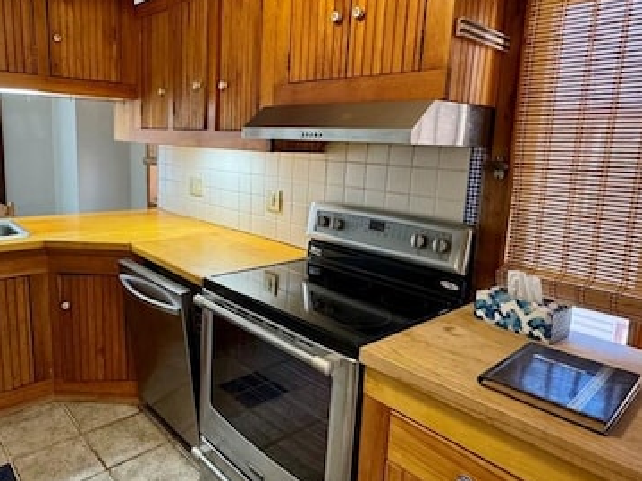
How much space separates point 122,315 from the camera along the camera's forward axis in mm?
2357

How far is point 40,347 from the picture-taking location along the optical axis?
7.70 ft

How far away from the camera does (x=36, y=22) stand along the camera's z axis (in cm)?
219

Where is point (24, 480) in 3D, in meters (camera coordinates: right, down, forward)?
(-1.25, 0.99, 1.90)

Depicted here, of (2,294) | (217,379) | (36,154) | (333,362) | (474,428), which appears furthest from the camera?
(36,154)

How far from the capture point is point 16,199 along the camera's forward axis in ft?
14.9

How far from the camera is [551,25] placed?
4.74 ft

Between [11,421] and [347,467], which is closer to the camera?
[347,467]

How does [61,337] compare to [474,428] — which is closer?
[474,428]

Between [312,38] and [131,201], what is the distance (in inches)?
154

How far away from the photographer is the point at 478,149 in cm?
163

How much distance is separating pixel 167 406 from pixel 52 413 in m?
0.69

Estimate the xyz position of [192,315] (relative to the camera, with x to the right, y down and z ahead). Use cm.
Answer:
(-53, 30, 186)

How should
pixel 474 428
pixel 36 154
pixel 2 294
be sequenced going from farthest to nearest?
pixel 36 154, pixel 2 294, pixel 474 428

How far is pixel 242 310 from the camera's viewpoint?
159 cm

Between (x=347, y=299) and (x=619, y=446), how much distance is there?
0.85 m

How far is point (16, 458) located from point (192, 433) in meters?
0.80

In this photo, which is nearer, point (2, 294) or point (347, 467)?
point (347, 467)

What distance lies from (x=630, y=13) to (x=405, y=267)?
0.99 metres

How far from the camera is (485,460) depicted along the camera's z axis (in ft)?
3.53

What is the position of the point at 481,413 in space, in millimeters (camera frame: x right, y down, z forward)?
(328, 358, 1035)

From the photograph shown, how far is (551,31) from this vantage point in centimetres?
145

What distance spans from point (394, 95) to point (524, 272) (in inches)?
27.5
